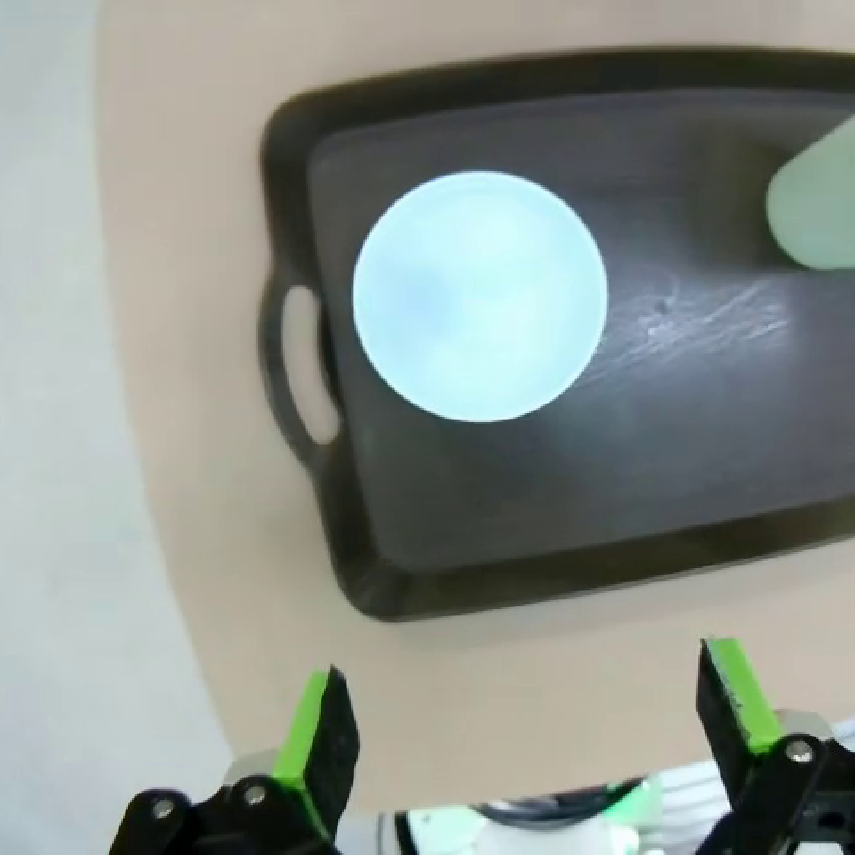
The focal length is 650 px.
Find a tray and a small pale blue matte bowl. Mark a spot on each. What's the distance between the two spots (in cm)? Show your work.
Tray: at (766, 408), depth: about 37.3 cm
Small pale blue matte bowl: at (478, 275), depth: about 31.8 cm
Gap across the image: about 19.0 cm
Depth gap = 37.3 - 31.8 = 5.5 cm
Straight-line distance = sqrt(gap across the image^2 + depth gap^2) = sqrt(19.0^2 + 5.5^2) = 19.8 cm
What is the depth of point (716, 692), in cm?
11.4
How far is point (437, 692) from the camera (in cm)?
37.4
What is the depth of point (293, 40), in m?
0.310
